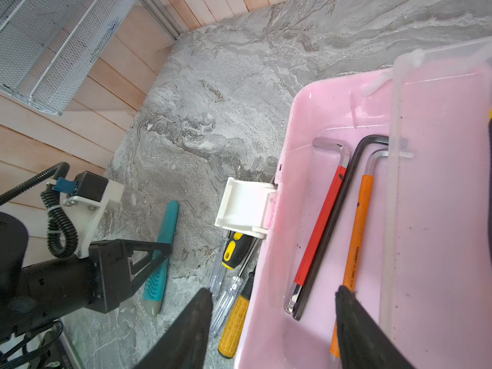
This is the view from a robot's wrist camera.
**Question:** If I'm facing the camera, should I look to my left or right of the small yellow-and-black screwdriver @ (233, 251) to find the orange-sleeved hex key @ (359, 233)?
**Answer:** Left.

**Question:** Does moving the red-sleeved hex key @ (321, 224) to the image centre require decreasing its x-coordinate?
**Answer:** Yes.

**Question:** With x increasing rightward, is the step dx from the image centre to the orange-sleeved hex key @ (359, 233) positive?
**Answer:** Yes.

**Question:** If you guide a person facing the camera toward the red-sleeved hex key @ (321, 224) by clock directions, with 12 straight ahead, is it closer to 9 o'clock or 3 o'clock?
**Answer:** 9 o'clock.

